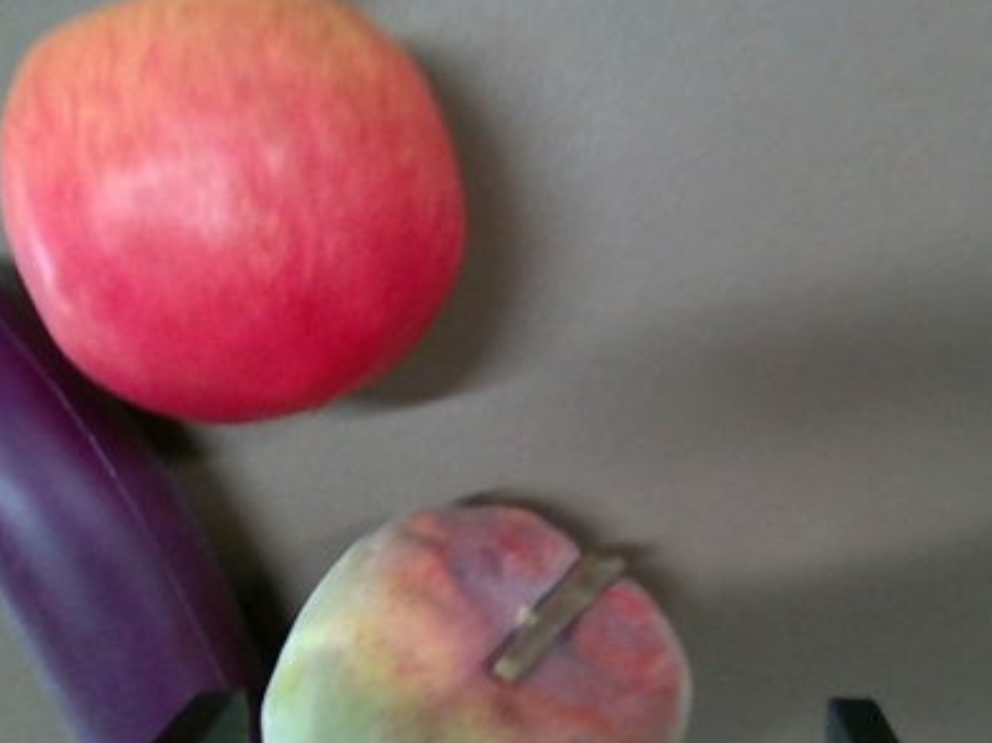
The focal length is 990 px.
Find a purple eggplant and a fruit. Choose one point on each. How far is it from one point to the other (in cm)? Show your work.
Purple eggplant: pixel (36, 467), depth ≈ 19.1 cm
Fruit: pixel (229, 188), depth ≈ 14.8 cm
Offset in the image plane ≈ 7.2 cm
Depth offset = 19.1 − 14.8 = 4.3 cm
Distance = √(offset in the image plane² + depth offset²) = √(7.2² + 4.3²) = 8.4 cm
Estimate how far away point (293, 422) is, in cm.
22.3
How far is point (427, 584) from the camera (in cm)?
17.9
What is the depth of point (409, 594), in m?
0.177
